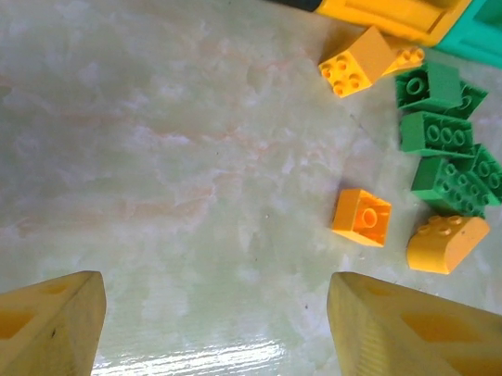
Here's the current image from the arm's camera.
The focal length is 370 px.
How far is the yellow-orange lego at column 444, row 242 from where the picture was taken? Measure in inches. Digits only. 10.6
